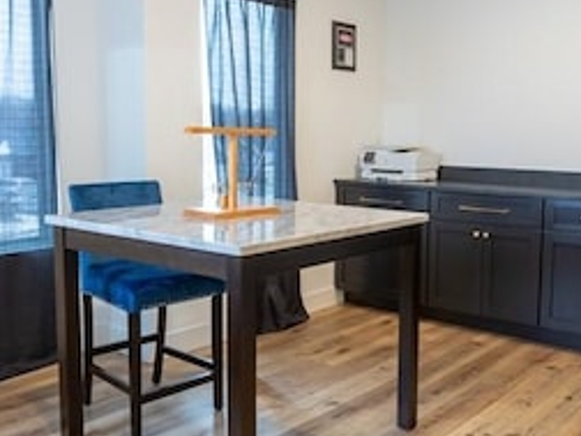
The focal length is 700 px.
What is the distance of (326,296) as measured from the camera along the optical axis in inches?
185

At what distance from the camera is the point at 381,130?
507 centimetres

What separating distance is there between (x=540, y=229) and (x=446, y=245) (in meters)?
0.62

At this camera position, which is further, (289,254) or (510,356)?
(510,356)

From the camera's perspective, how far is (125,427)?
2.88 metres

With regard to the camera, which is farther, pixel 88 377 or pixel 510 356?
pixel 510 356

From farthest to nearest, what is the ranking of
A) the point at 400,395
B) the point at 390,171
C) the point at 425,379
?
the point at 390,171, the point at 425,379, the point at 400,395

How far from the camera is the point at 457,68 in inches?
182

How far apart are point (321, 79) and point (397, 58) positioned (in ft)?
2.39

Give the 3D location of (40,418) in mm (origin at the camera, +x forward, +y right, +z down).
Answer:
(2992, -1003, 818)

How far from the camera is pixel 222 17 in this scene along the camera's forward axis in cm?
387

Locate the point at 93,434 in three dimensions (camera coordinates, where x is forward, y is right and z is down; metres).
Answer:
(2.82, -0.75, 0.84)

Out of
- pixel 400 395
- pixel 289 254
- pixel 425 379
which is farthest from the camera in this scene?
pixel 425 379

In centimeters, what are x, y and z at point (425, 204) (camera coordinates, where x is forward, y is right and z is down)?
(424, 85, -9)

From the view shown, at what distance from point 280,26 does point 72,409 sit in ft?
8.20

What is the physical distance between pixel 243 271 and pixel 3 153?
1857 mm

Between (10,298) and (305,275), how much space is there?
71.4 inches

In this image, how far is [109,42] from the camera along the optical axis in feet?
12.1

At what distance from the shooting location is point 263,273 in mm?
2069

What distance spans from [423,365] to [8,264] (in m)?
2.05

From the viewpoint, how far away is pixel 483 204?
12.9 feet

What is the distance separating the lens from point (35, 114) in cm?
346

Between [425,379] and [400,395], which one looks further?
[425,379]
